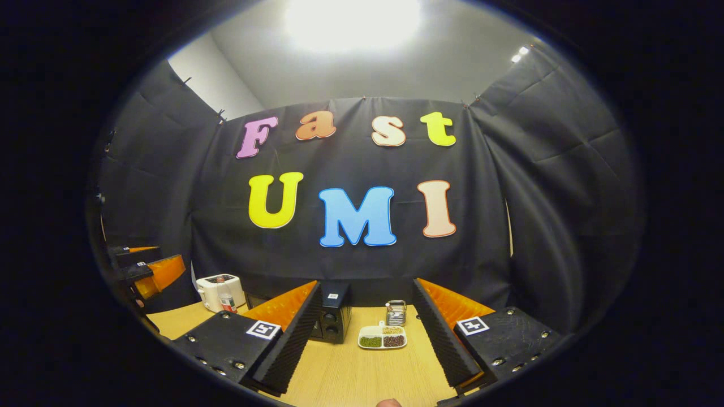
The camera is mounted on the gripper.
depth reading for the small metal rack at <396, 311>: 52.3 cm
far object the divided food tray at <383, 337> vs point <460, 138>: point <460, 138>
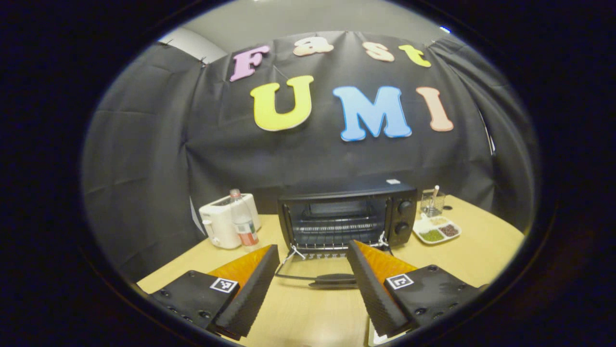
depth reading for point <338, 125>: 65.8 cm
far object point <270, 213> vs point <285, 200>: point <270, 213>
